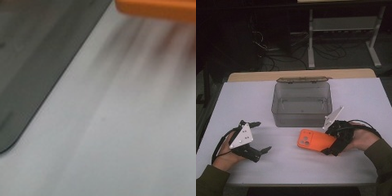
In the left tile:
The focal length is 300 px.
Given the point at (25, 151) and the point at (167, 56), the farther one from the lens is the point at (167, 56).
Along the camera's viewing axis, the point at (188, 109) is 19.4 centimeters out.
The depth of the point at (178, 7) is 17.4 centimeters.
